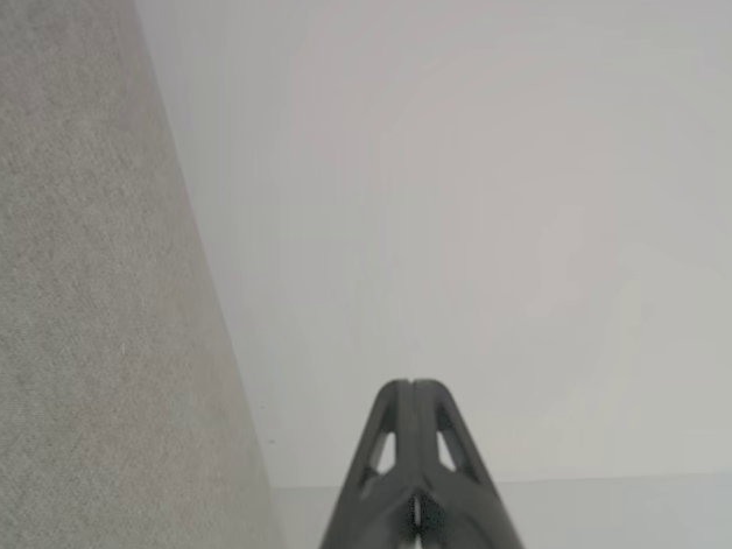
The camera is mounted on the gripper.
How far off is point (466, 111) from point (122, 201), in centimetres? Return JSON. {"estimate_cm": 31.2}
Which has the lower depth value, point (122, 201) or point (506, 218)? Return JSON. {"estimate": "point (122, 201)"}
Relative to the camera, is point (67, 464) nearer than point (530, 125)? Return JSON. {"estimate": true}
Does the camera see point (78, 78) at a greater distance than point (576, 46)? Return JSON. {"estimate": false}
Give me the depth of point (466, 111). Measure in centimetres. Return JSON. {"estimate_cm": 49.0}
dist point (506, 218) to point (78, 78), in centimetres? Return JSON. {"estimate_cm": 37.9}
